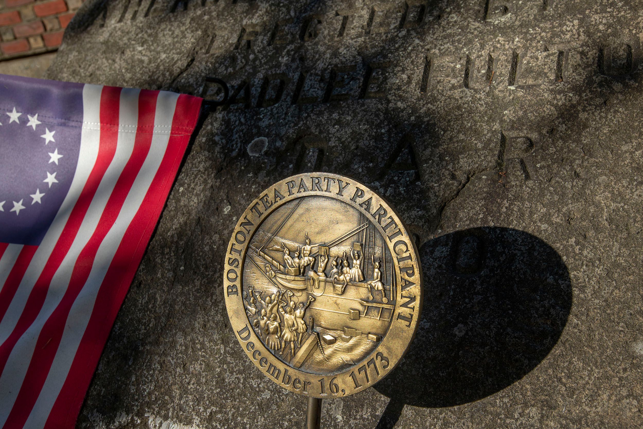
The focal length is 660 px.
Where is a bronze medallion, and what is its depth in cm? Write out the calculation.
Pixel: (322, 285)
Edges: (305, 175), (341, 395)
Span in the image = √((341 - 305)² + (395 - 175)²) = 223 px
Actual span ≈ 20.0 cm
Depth = focal length × actual span / span in the image = 660 × 20.0 / 223 = 59.2 cm
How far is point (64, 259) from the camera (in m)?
0.838
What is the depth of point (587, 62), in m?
0.706
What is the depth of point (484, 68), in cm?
74.9
